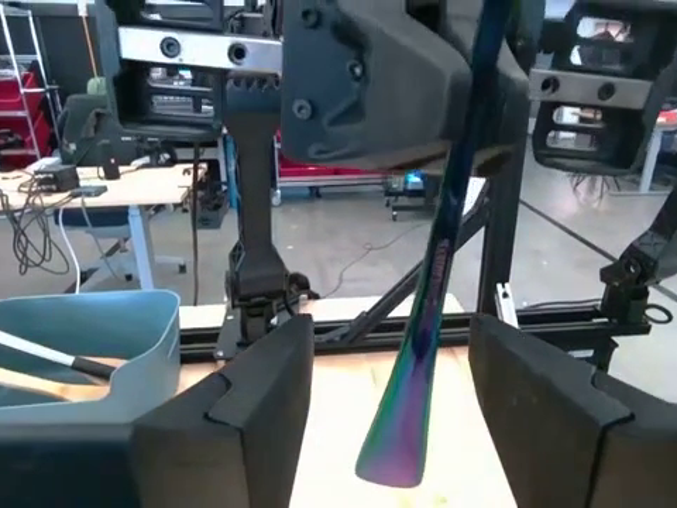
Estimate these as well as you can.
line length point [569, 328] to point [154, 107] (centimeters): 74.7
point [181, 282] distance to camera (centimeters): 288.0
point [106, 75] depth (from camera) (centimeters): 14.3
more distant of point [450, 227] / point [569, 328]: point [569, 328]
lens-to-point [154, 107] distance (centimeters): 16.1
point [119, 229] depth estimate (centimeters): 230.6
